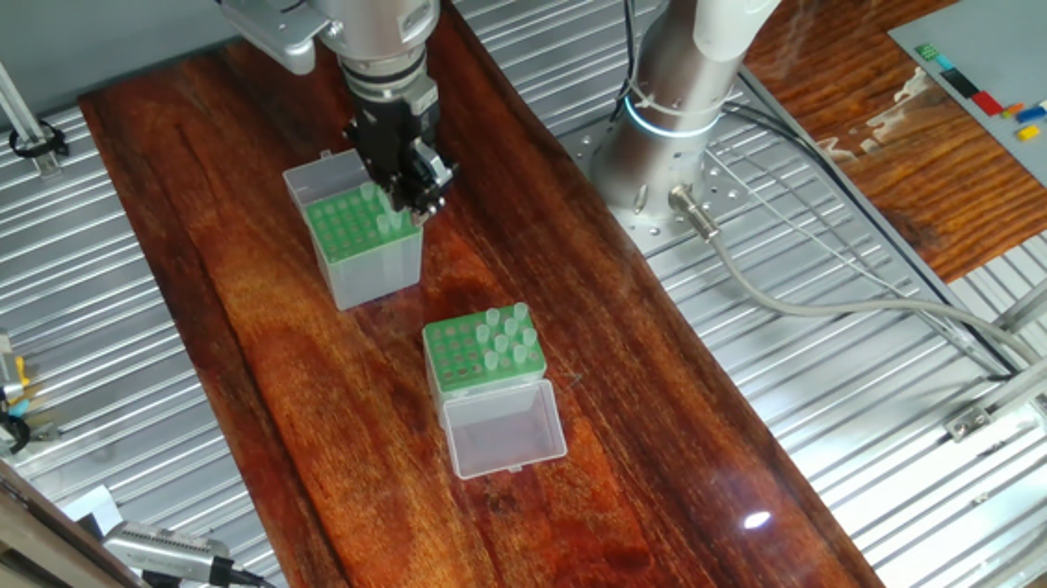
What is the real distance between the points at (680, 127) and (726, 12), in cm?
19.1
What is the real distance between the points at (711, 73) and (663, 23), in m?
0.08
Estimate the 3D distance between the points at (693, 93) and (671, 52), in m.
0.06
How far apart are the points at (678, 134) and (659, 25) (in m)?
0.15
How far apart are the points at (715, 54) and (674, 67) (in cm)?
4.9
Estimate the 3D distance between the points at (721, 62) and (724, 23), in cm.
7.2
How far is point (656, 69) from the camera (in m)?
1.01
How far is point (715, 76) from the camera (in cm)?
99.5
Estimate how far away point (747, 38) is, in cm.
95.7
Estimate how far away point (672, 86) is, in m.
1.01
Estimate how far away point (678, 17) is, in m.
0.94
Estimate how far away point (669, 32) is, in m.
0.97
